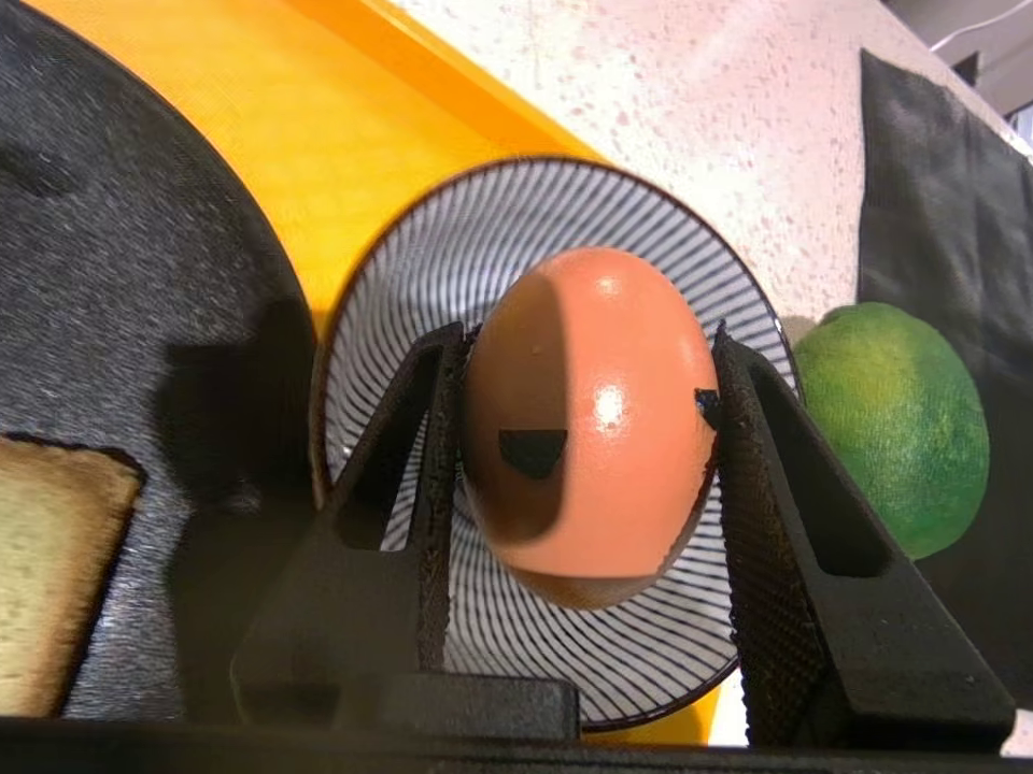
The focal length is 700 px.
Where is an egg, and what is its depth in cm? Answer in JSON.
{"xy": [588, 433], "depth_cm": 9.1}
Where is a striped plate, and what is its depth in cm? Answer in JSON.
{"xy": [645, 654], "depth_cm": 14.5}
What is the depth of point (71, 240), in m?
0.15
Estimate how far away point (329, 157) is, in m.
0.19
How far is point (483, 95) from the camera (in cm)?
20.2
